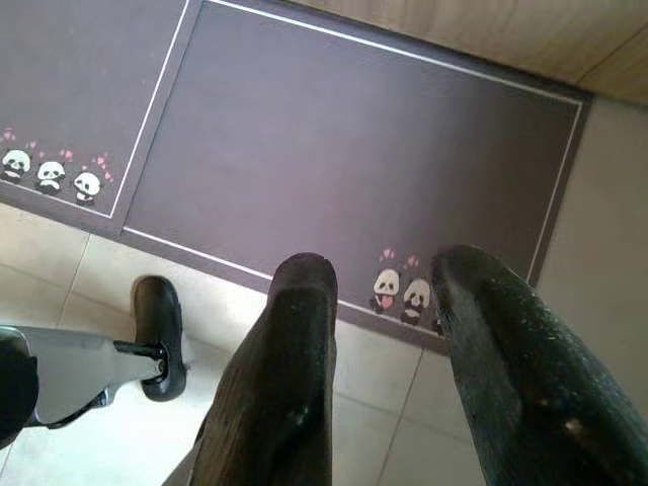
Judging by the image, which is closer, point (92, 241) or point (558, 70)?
point (558, 70)

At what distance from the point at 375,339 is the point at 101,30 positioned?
2.249ft

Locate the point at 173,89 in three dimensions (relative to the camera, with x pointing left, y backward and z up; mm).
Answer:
(252, -681, 246)

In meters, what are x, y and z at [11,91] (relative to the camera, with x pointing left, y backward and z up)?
(0.532, -0.696, 0.247)

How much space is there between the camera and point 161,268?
2.199 ft

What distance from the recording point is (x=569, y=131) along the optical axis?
25.15 inches

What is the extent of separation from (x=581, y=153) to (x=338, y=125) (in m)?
0.381

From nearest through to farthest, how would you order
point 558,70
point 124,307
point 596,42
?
1. point 596,42
2. point 558,70
3. point 124,307

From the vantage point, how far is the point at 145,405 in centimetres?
66.0

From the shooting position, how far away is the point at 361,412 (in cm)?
64.4

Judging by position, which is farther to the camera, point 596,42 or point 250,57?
point 250,57

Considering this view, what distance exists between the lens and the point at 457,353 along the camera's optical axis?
84mm

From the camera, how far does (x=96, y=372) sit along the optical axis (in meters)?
0.457

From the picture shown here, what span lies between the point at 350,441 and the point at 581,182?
541 millimetres

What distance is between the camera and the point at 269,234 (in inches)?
26.08

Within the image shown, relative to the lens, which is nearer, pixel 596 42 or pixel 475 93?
pixel 596 42

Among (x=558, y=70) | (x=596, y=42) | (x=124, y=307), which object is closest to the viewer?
(x=596, y=42)

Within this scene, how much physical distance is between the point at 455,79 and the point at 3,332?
66.3cm

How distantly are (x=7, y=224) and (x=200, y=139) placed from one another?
36.1 cm

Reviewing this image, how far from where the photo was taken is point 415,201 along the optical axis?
65.0 centimetres

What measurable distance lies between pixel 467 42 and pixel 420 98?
0.333 feet

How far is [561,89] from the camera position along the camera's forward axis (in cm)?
63.9

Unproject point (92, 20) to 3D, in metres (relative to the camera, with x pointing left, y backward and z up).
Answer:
(0.394, -0.693, 0.367)
